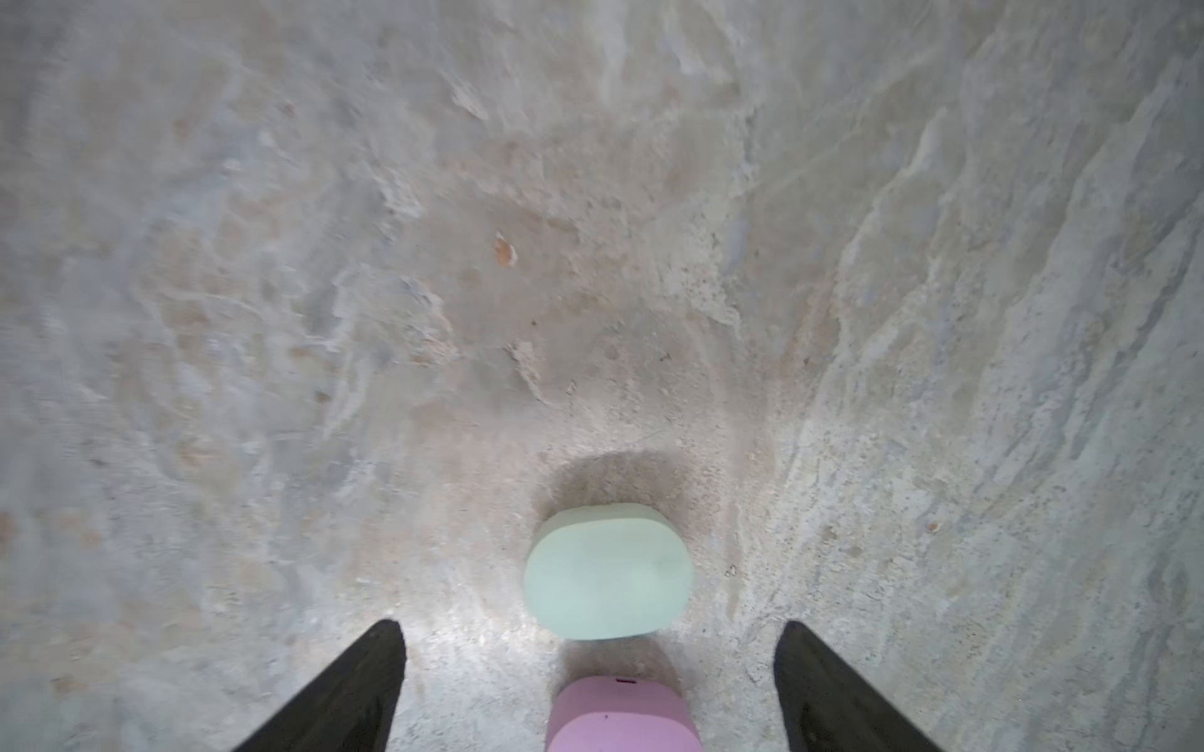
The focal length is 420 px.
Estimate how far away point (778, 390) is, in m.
0.17
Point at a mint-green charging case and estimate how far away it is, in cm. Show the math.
Pixel: (608, 578)
Edge pixels: (524, 579), (691, 563)
Size in pixels = √((691 − 524)² + (579 − 563)²) = 168 px
Real size ≈ 5.9 cm
Distance = focal length × real size ÷ size in pixels = 420 × 5.9 ÷ 168 = 14.8 cm
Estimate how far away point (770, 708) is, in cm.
18.3
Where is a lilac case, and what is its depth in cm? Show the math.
Pixel: (612, 714)
Edge pixels: (551, 714), (688, 714)
Size in pixels = 688 − 551 = 137 px
Real size ≈ 5.3 cm
Distance = focal length × real size ÷ size in pixels = 420 × 5.3 ÷ 137 = 16.2 cm
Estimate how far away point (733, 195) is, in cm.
16.3
